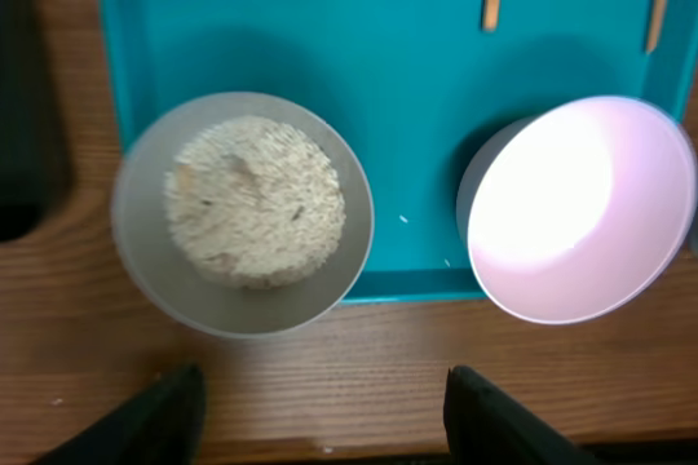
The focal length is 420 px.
1. How far should the hand move laterally to line up with the white bowl located at 579,185 in centimetres?
14.9 to the right
2. how far forward along the approach axis is the white bowl located at 579,185 relative to the finger tips
[centimetres] Leave out the unit.
16.3
